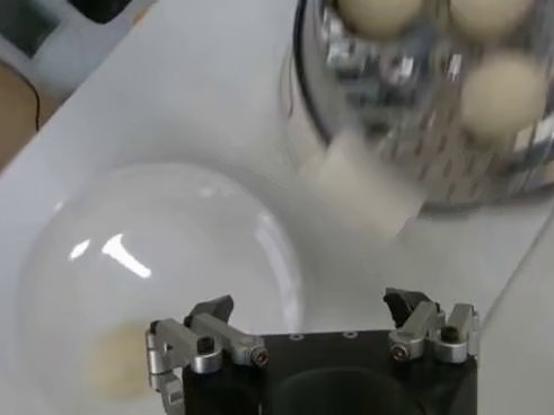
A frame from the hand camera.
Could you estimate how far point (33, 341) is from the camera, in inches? Roughly 16.4 in from the viewpoint.
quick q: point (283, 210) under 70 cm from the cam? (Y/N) Y
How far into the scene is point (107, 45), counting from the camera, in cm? Looks like 90.2 cm.
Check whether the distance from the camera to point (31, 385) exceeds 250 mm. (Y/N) Y
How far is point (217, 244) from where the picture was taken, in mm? That's 452 mm.
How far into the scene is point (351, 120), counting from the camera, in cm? Depth: 33.4 cm.
